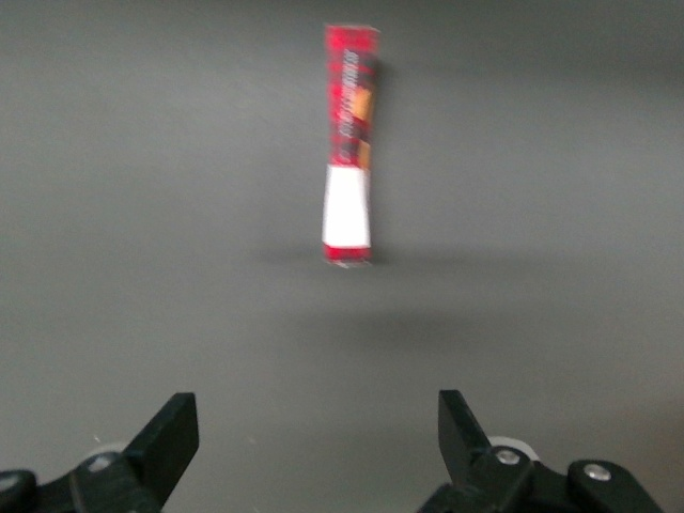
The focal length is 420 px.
Quick one: depth of point <486, 146>, in cm? Use a full sentence.
Judging by eye, point <486, 146> is 47.4 cm from the camera.

How distant is point <533, 127> from point <486, 146>, in cm? Use a full sentence.
The vector from point <486, 146> to point <533, 127> has a length of 5.6 cm.

Is point <575, 134> at a shallower depth than point <376, 460>? (Y/N)
Y

